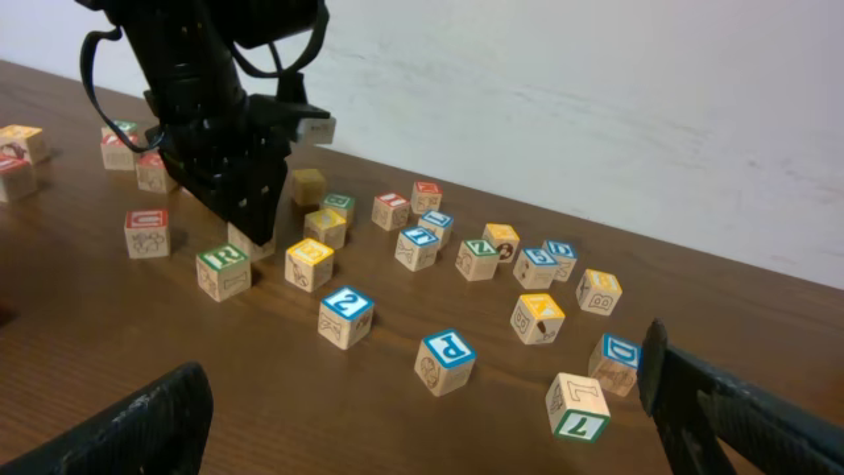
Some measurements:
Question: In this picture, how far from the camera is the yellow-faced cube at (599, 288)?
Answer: ~0.407m.

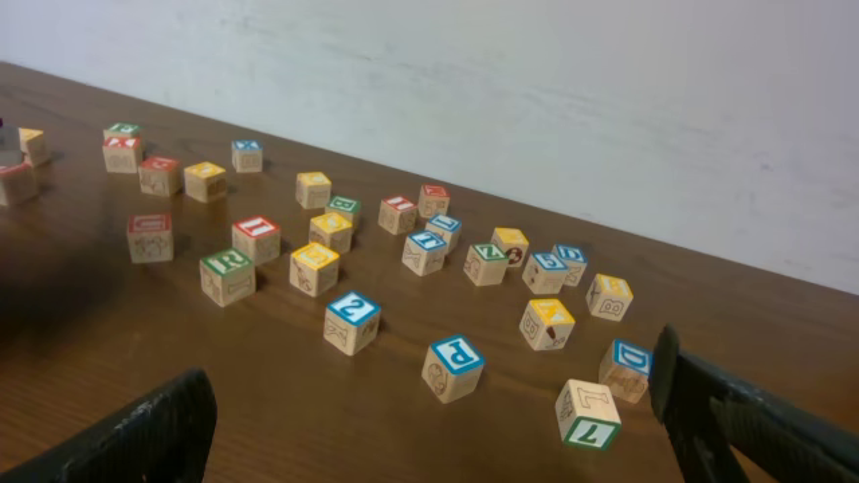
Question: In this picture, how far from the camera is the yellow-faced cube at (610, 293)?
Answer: ~0.408m.

